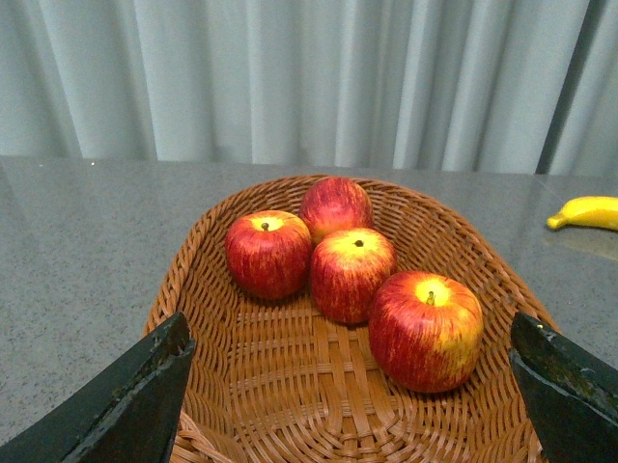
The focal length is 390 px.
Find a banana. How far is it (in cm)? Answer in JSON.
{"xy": [586, 211], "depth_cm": 46.0}
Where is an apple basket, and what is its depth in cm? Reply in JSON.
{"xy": [288, 386], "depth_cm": 24.9}
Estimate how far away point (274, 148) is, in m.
0.644
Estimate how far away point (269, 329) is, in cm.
29.4
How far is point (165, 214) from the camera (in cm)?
48.2
